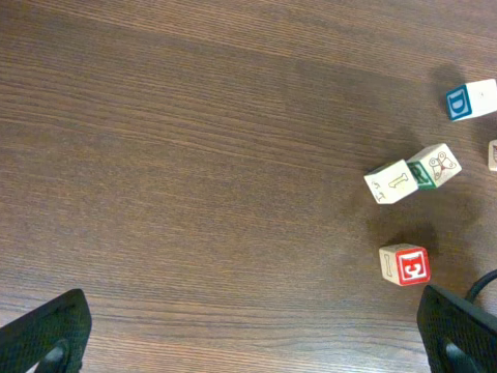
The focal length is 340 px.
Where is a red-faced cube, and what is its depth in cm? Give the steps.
Position in the image: (404, 257)
Endpoints: (381, 268), (428, 260)
Size in the image = sqrt((428 - 381)^2 + (268 - 260)^2) = 48 px
Physical size ≈ 4.2 cm
Depth = focal length * physical size / size in the image = 340 * 4.2 / 48 = 29.8 cm
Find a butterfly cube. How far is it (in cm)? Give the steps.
Position in the image: (434, 165)
Endpoints: (422, 151), (444, 182)
Size in the image = sqrt((444 - 422)^2 + (182 - 151)^2) = 38 px
Physical size ≈ 3.4 cm
Depth = focal length * physical size / size in the image = 340 * 3.4 / 38 = 30.4 cm
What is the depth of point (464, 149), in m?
0.340
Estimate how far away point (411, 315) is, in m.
0.325
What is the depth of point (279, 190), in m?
0.319
